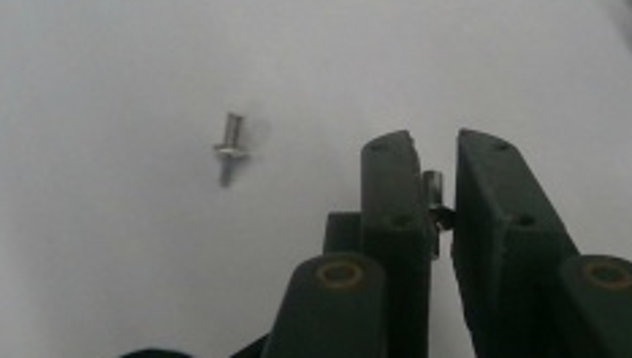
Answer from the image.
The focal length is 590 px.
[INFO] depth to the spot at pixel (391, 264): 7.8 centimetres.
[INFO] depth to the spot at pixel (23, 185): 17.0 centimetres.
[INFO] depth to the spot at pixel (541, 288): 7.3 centimetres.
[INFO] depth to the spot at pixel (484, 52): 15.2 centimetres.
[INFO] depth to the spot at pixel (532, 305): 7.4 centimetres.
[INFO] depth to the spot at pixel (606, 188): 13.8 centimetres.
